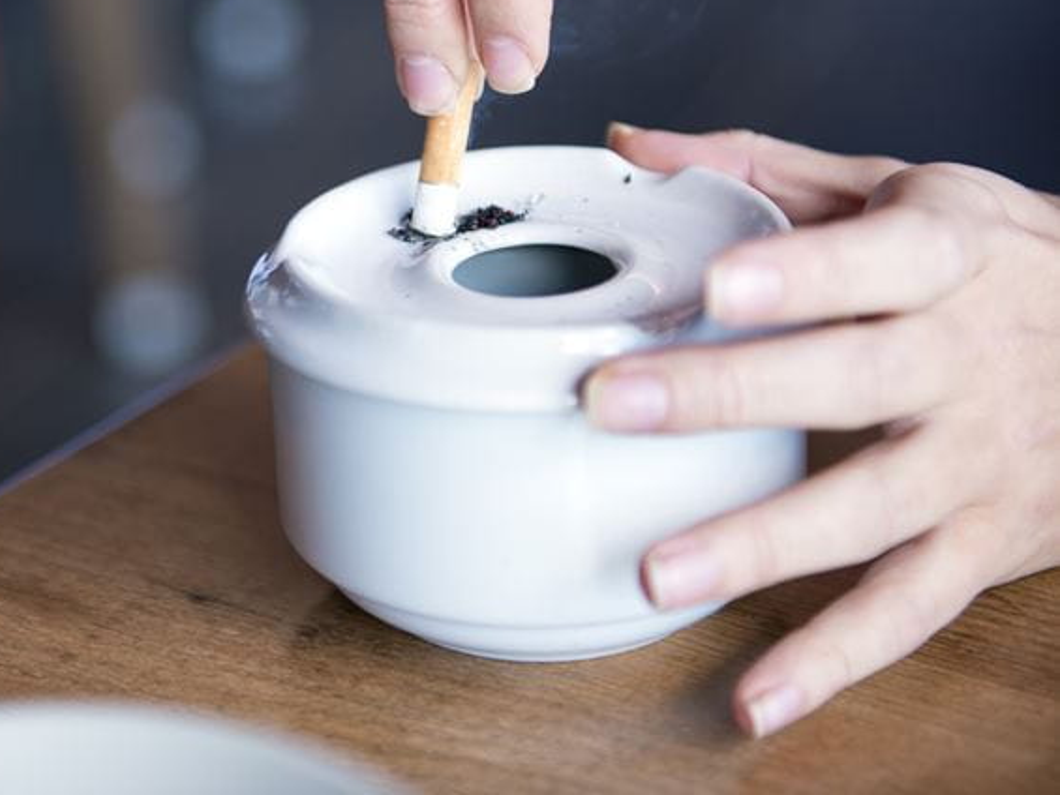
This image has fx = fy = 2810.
Q: distance from camera to the ashtray lid? Measure in centimeters. Just the number.
A: 54.8
Q: Does a 7 centimetres opening suffice to grasp the white ceramic ashtray at (x=494, y=396) across its width? (yes/no)
A: No
Q: How long would the ashtray lid be if I held it up to a ruler? Measure in centimeters. Just the number.
A: 10.3
Q: Planning a pinch grasp on the cigarette: how wide is it? Measure in centimeters. Just the number.
A: 0.8
